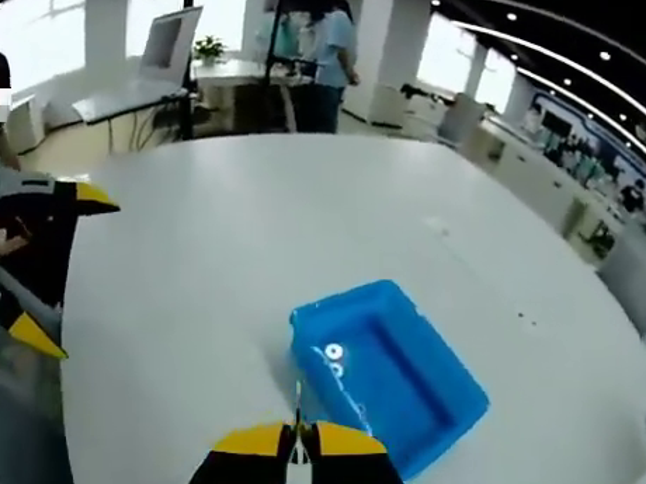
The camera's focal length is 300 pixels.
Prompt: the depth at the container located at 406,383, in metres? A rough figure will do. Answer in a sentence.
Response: The depth of the container located at 406,383 is 0.27 m.

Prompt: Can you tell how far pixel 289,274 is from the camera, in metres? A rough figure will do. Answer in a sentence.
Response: The estimated depth of pixel 289,274 from the camera is 0.36 m.

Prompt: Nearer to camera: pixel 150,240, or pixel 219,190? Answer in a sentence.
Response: Comparing pixel 150,240 with pixel 219,190, the nearer to the camera is pixel 150,240.

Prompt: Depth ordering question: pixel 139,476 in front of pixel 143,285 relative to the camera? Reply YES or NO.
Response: YES

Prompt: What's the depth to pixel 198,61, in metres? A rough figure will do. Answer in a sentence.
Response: Seen from the camera, pixel 198,61 lies at a depth of 2.40 m.

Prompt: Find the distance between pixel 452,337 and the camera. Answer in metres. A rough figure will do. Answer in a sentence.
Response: Relative to the camera, pixel 452,337 sits at a depth of 0.33 m.

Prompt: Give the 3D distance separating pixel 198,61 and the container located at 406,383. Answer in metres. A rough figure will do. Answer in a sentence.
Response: The vector from pixel 198,61 to the container located at 406,383 has a length of 3.19 m.

